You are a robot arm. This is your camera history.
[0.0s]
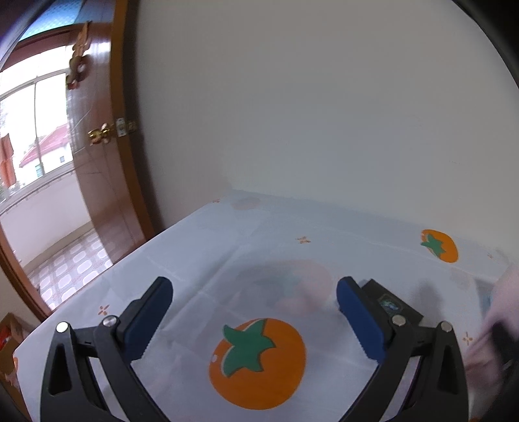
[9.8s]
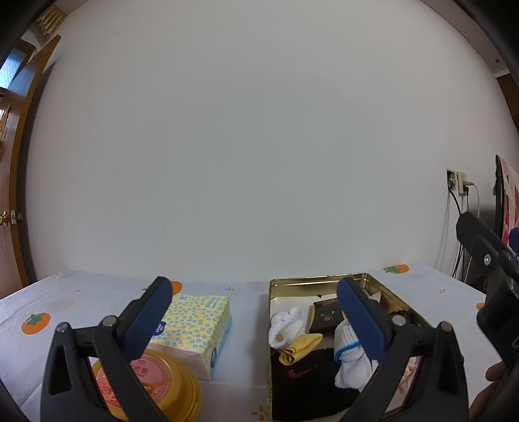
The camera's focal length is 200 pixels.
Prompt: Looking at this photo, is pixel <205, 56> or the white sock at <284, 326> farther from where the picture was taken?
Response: Pixel <205, 56>

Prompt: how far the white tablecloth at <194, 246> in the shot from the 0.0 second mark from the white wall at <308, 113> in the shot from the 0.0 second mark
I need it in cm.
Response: Roughly 29.1 centimeters

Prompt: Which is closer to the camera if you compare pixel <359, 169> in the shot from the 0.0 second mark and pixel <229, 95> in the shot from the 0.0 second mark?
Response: Pixel <359, 169> in the shot from the 0.0 second mark

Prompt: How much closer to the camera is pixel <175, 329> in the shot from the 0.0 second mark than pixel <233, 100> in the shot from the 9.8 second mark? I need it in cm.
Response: 23.4 centimeters

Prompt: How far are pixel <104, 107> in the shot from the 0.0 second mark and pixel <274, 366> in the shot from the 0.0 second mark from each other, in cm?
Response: Roughly 69.9 centimeters

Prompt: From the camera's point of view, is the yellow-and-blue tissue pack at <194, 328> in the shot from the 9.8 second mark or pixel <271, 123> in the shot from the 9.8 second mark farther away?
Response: Pixel <271, 123> in the shot from the 9.8 second mark

